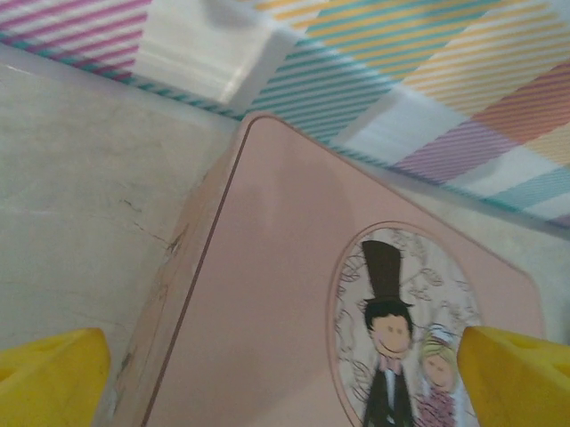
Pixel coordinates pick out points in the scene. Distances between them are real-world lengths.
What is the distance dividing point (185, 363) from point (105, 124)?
0.164m

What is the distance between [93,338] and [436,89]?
0.905 feet

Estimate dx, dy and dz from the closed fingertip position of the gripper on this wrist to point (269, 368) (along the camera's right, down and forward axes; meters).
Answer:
(-0.005, 0.020, 0.032)

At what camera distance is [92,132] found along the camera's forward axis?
0.207 m

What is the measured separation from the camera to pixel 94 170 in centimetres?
20.0

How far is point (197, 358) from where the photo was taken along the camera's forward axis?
0.372 ft

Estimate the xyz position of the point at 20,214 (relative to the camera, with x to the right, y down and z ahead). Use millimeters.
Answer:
(-130, 0, 174)

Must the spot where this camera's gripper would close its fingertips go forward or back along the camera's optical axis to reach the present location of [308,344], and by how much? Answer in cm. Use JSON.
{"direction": "forward", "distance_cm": 4.4}

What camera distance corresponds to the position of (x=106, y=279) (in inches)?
7.27

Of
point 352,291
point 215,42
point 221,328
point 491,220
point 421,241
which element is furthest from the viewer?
point 491,220

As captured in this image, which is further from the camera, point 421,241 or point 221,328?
point 421,241

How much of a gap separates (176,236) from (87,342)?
0.104 m

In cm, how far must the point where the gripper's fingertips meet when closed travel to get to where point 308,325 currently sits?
4.9

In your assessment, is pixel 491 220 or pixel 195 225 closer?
pixel 195 225

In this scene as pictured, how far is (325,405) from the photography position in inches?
5.21

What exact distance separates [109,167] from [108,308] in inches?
3.19

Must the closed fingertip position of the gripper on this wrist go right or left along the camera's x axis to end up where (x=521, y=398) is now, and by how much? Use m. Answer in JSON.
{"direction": "right", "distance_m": 0.049}

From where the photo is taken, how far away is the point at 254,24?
0.207 m

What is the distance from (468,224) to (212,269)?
0.357 m

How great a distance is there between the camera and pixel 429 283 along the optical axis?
7.38 inches

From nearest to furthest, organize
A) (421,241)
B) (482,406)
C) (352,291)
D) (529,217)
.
(482,406) < (352,291) < (421,241) < (529,217)

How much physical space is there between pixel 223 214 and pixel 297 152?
5.3 cm

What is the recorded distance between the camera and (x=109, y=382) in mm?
170

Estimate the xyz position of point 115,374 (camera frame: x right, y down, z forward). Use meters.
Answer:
(-0.082, 0.080, 0.173)

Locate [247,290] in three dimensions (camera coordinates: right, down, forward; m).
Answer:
(-0.012, 0.028, 0.131)

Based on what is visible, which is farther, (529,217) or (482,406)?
(529,217)

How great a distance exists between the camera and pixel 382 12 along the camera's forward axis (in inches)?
8.07
